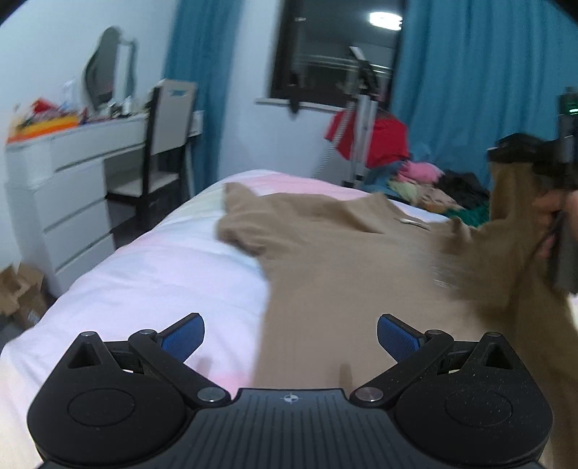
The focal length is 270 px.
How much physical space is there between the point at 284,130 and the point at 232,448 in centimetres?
176.8

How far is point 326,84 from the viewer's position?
60.15 inches

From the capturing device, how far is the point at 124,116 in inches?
40.37

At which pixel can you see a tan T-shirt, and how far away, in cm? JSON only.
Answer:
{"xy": [347, 267], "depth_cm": 32.4}

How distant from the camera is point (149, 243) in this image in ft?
1.054

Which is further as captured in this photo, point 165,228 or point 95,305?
point 165,228

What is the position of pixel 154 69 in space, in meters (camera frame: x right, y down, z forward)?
(-0.937, -1.233, 1.324)

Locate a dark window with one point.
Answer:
(336,51)

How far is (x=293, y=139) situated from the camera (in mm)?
1619

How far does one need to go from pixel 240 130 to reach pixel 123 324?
1718mm

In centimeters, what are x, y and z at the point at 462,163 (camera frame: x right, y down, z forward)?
(106.1, -56.7, 139.7)

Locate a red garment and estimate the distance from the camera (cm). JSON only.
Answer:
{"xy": [386, 142], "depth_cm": 117.6}

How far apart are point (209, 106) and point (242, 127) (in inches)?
10.75

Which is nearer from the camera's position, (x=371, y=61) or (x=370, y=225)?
(x=370, y=225)

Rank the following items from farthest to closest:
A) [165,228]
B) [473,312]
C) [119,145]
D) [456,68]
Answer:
[456,68] → [119,145] → [165,228] → [473,312]

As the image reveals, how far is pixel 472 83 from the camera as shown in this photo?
44.41 inches

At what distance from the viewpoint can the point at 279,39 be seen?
1.377 m

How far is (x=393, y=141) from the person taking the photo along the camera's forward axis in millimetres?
1169

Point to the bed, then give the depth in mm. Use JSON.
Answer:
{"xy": [152, 274], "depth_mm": 270}

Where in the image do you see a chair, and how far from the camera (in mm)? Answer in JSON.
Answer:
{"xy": [163, 144], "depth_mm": 1085}

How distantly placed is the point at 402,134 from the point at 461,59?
74.6 centimetres

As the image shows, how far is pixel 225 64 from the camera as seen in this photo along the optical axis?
140.3cm

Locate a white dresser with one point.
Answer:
(61, 195)
